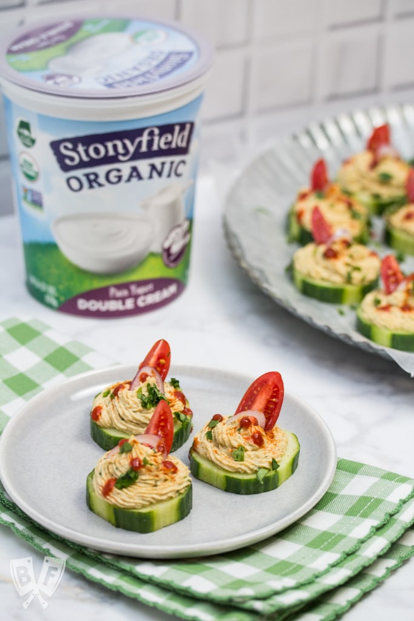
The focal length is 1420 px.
The Euclidean distance from the piped hummus swirl at (146, 481) to the cucumber slice at (246, 480) measures 53 mm.
The real-world width of the piped hummus swirl at (146, 481) is close to 44 mm.
The appetizer bite at (142, 480) has a width of 46 mm.
The true width of the red tomato slice at (264, 397) is 19 mm.
